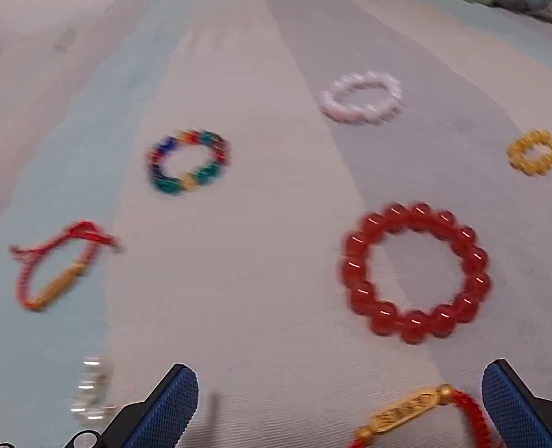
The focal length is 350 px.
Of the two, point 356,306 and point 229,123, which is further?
point 229,123

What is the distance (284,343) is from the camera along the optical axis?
14.5cm

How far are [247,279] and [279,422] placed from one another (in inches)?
2.73

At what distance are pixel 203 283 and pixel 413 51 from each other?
0.327 meters

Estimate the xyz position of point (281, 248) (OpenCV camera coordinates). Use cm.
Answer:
(0.3, 1.2, 17.7)

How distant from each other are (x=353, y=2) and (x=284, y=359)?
0.611m

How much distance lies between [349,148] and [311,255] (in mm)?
85

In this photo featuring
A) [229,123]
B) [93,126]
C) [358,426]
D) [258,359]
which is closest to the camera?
[358,426]

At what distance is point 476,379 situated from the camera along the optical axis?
119 millimetres

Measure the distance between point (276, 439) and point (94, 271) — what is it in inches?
5.41

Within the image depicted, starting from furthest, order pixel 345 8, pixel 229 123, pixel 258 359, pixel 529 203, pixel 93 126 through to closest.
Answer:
pixel 345 8, pixel 93 126, pixel 229 123, pixel 529 203, pixel 258 359

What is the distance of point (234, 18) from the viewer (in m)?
0.522

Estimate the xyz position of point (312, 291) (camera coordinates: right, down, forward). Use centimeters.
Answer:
(1.7, 3.1, 15.9)

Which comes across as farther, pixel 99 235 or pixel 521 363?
pixel 99 235

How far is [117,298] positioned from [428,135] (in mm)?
219

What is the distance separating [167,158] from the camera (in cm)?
24.6

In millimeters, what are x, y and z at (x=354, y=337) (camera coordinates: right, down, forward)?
(33, 48, 142)

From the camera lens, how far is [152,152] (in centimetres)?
24.6

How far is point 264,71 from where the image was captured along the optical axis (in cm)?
32.8

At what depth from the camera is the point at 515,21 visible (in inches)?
18.43

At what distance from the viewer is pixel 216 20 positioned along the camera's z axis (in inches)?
20.90

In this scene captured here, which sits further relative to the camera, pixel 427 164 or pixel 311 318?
pixel 427 164

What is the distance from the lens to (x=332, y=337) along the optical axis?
14.3 cm
